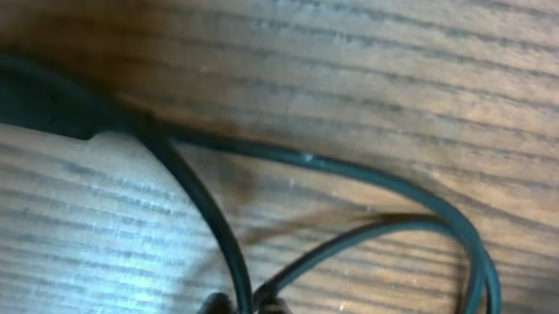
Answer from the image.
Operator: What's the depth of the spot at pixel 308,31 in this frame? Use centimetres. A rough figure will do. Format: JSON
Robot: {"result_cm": 10}
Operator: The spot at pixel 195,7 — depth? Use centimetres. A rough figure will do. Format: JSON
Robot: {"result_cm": 9}
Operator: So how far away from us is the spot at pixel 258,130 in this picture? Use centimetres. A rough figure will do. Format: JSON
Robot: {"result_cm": 10}
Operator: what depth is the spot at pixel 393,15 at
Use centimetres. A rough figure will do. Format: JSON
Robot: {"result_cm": 10}
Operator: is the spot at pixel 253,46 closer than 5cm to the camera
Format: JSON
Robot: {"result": false}
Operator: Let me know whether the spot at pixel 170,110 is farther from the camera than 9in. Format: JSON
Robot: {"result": false}
